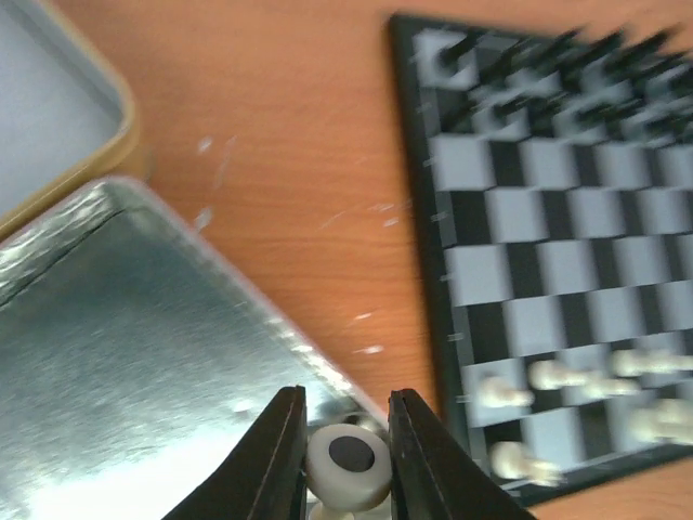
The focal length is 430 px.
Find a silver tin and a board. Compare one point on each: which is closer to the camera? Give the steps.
Silver tin: at (131, 359), depth ≈ 18.5 cm
Board: at (563, 272), depth ≈ 25.3 cm
Depths: 18.5 < 25.3
Closer: silver tin
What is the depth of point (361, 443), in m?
0.087
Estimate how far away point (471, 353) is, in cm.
22.4
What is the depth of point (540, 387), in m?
0.232
